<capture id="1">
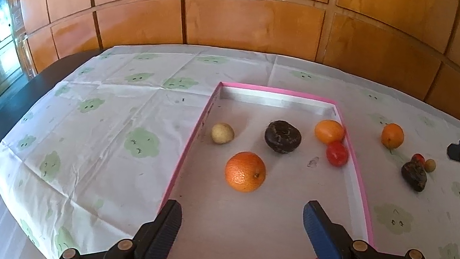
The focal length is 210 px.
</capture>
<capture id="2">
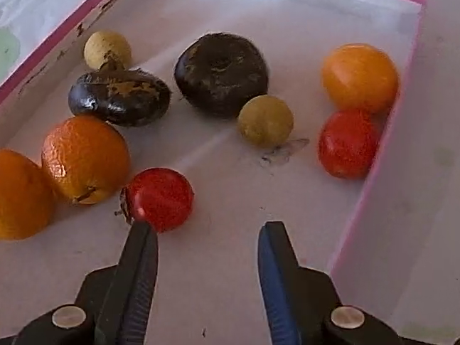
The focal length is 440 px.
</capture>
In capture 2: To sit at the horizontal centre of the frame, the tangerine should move right.
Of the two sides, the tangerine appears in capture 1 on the right.
